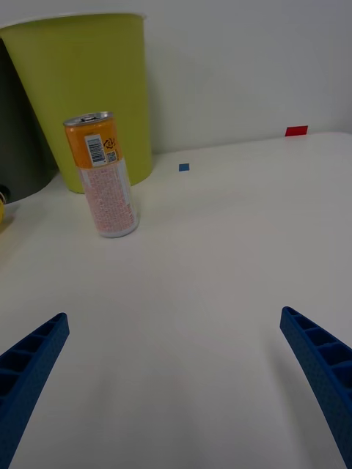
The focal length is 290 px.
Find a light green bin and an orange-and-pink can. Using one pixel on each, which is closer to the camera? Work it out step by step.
Light green bin: at (88, 80), depth ~ 36.8 cm
Orange-and-pink can: at (101, 174), depth ~ 29.7 cm
Comparison: 29.7 < 36.8
Closer: orange-and-pink can
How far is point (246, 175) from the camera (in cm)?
45.3
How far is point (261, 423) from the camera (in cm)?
15.7
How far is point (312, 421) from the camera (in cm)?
15.5
